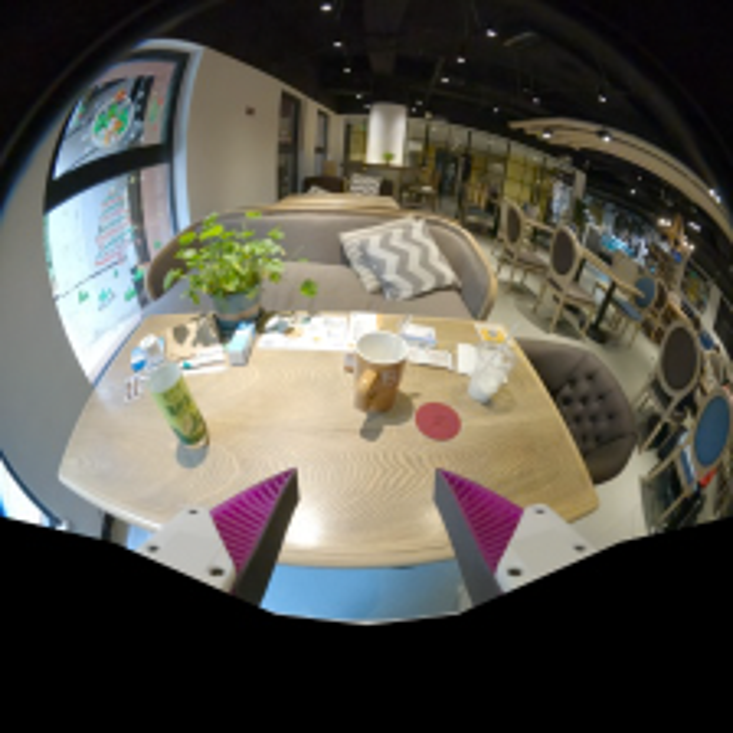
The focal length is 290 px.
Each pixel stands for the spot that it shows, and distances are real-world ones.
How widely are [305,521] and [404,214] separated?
1595 millimetres

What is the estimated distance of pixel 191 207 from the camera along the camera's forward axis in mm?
1468

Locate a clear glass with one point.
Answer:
[489, 374]

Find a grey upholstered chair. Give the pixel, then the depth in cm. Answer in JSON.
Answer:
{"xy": [593, 394], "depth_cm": 77.4}

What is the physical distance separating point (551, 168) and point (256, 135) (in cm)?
627.6

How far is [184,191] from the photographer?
133.5 centimetres

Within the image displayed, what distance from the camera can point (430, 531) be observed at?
0.358m

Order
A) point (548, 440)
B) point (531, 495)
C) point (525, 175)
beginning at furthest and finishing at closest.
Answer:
1. point (525, 175)
2. point (548, 440)
3. point (531, 495)

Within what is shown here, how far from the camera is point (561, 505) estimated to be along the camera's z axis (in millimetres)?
378

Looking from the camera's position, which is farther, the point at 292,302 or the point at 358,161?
the point at 358,161

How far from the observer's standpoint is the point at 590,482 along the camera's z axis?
1.332 ft

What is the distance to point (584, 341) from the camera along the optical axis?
2.302 metres

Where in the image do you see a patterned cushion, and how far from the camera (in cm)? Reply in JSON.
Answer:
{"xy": [400, 256], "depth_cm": 132.0}

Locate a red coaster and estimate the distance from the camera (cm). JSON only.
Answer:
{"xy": [436, 420], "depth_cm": 52.1}

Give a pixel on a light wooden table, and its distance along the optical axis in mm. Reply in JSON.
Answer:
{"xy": [312, 443], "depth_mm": 465}

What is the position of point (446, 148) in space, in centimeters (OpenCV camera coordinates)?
(164.5, -454.0, 452.8)

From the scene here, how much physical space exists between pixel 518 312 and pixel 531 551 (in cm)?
290.5

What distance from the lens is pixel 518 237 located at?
2440mm

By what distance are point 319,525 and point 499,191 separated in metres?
6.818

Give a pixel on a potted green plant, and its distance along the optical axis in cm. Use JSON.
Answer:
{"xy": [230, 263], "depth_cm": 55.7}

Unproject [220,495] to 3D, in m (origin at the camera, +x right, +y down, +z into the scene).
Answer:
(-0.229, 0.203, 0.366)

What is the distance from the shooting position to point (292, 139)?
121.75 inches

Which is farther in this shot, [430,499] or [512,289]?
[512,289]
